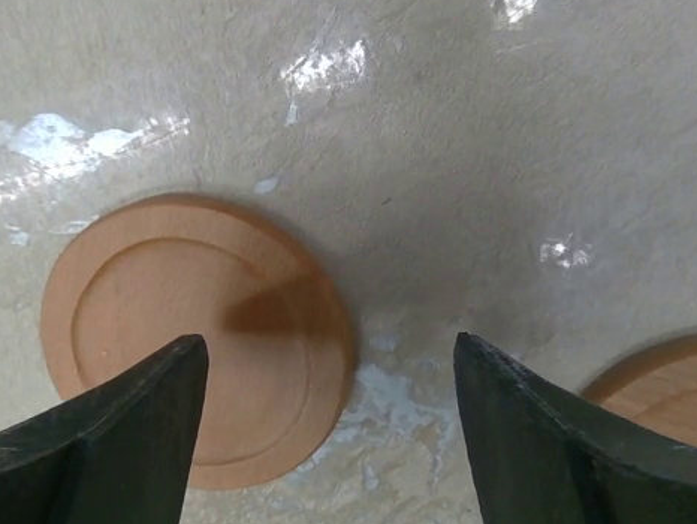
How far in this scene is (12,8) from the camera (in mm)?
145

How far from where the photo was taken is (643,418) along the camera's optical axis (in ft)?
0.501

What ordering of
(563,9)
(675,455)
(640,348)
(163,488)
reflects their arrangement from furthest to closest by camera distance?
(640,348)
(563,9)
(163,488)
(675,455)

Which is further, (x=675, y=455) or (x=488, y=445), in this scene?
(x=488, y=445)

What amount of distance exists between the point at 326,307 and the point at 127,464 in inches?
2.95

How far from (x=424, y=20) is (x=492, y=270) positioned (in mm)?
63

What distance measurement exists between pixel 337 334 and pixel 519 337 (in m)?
0.048

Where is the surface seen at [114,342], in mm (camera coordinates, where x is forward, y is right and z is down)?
(165, -67, 23)

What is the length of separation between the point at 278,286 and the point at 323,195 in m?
0.027

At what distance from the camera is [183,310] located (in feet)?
0.527

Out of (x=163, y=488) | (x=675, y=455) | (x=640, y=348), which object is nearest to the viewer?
(x=675, y=455)

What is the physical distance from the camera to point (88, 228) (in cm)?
15.9

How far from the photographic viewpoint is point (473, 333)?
6.21 inches

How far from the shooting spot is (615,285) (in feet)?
0.490

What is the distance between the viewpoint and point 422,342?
0.526 feet

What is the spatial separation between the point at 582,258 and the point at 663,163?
28 mm

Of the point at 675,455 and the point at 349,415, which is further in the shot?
the point at 349,415

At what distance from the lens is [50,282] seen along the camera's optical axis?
0.164 meters

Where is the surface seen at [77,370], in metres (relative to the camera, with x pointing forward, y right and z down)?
(0.170, -0.080, 0.032)

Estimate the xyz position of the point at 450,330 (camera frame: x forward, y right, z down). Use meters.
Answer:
(0.158, 0.027, 0.018)

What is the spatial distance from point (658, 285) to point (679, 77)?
1.95 inches

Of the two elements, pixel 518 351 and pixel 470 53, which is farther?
pixel 518 351

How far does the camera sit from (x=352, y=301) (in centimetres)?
15.9
